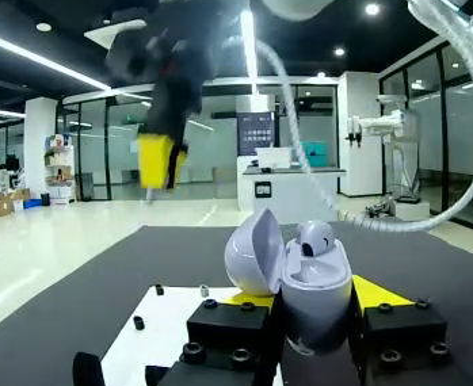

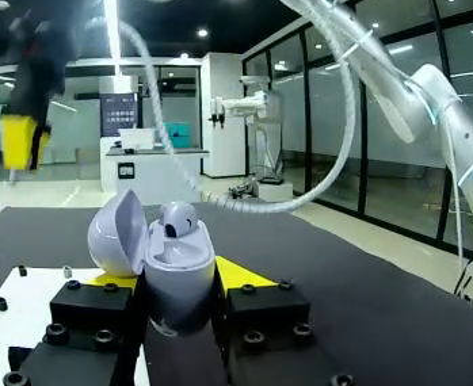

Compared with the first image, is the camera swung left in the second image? no
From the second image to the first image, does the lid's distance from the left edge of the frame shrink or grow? grow
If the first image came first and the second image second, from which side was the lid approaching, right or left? right
